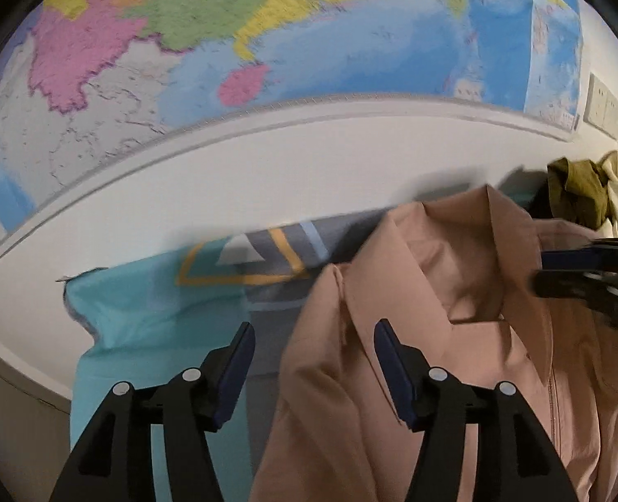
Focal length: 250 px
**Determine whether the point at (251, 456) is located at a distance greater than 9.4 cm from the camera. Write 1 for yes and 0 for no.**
1

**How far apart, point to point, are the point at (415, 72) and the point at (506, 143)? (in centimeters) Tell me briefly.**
Around 14.1 cm, point to point.

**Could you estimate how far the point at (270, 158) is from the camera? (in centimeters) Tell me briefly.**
17.9 cm from the camera.

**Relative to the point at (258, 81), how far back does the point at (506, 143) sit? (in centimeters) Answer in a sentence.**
The gap is 5.4 cm.

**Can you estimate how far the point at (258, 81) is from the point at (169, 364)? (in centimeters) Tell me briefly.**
approx 25.6 cm

